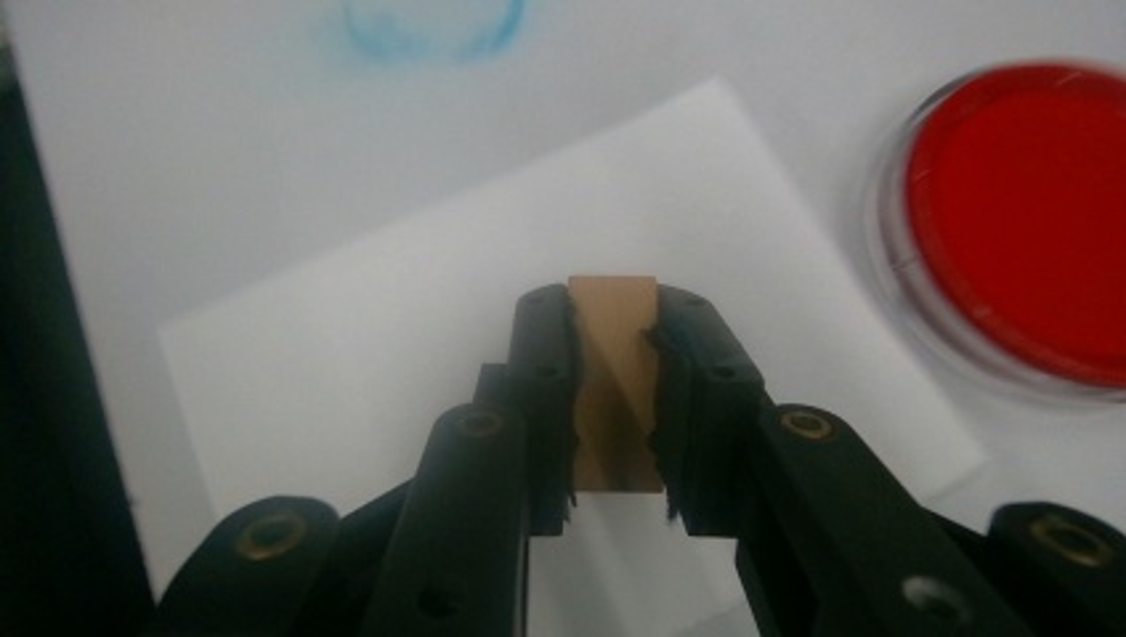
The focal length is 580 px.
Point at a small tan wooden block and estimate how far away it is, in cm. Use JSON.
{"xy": [614, 298], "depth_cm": 9.6}
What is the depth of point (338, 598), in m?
0.06
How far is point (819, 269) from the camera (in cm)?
13.4
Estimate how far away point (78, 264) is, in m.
0.13
